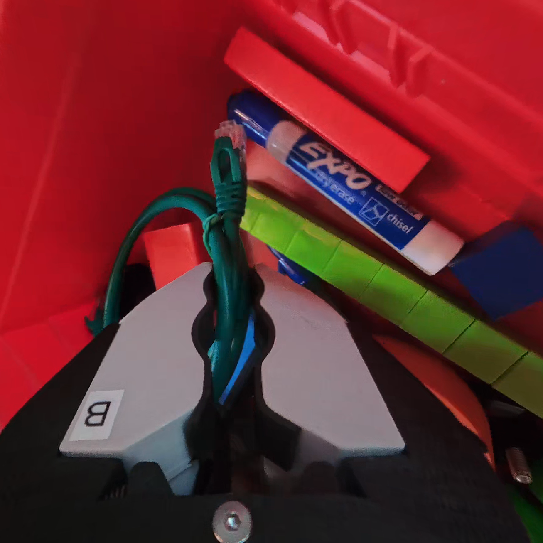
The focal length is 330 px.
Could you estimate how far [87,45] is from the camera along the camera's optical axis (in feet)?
0.38

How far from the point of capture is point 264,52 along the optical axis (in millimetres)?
137

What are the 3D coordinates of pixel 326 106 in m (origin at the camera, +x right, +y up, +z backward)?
(0.019, 0.061, -0.133)

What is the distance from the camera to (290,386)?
0.245 feet

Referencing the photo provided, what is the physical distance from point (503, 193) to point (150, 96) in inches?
5.56

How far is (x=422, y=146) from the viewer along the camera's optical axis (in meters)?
0.14

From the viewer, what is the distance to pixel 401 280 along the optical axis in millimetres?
144

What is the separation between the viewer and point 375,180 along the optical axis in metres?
0.15

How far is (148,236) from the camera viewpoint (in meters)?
0.17

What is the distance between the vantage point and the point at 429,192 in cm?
15.4

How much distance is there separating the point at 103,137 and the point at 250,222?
0.07m

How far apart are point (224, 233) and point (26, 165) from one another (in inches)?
3.29

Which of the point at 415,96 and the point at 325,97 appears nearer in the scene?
the point at 415,96

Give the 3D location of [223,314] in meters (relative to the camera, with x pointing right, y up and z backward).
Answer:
(-0.017, -0.015, -0.111)

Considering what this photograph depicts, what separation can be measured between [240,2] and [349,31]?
62 millimetres

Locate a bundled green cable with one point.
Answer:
(225, 282)
